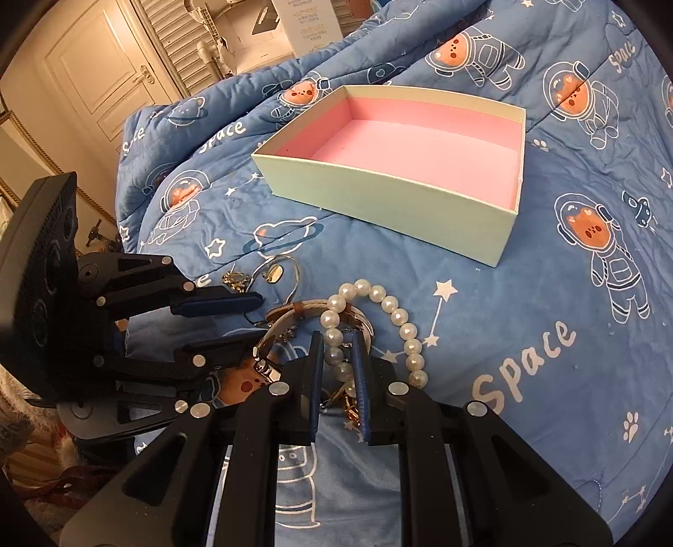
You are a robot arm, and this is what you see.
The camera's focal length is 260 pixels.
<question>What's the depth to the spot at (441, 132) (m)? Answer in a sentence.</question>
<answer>The camera sees the spot at (441, 132) at a depth of 0.225 m.</answer>
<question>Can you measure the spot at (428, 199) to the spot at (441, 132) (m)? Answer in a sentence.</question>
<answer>The vector from the spot at (428, 199) to the spot at (441, 132) has a length of 0.153 m.</answer>
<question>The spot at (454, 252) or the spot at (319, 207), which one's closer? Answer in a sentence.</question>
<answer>Of the spot at (319, 207) and the spot at (454, 252), nearest the camera position is the spot at (454, 252).</answer>
